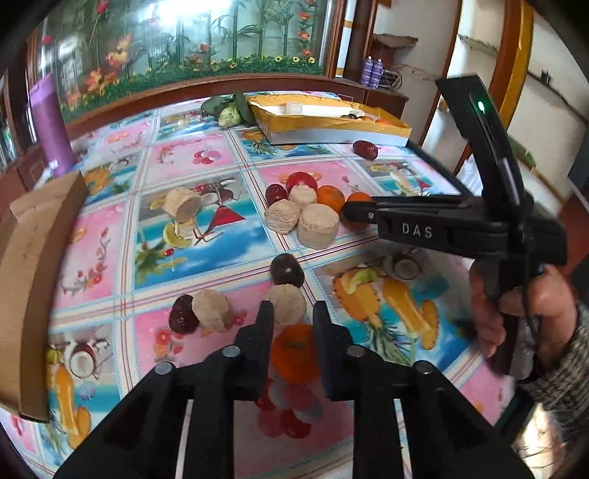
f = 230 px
measured depth of the orange at (x=295, y=353) (millimetres): 112
lens-to-pixel (x=354, y=229) distance (millimetres): 216
pixel (x=173, y=193) observed depth (millimetres): 182
pixel (x=211, y=204) depth from viewpoint (millimetres): 217
depth to pixel (x=382, y=214) (millimetres): 125
camera range to pixel (x=246, y=125) (millimetres): 367
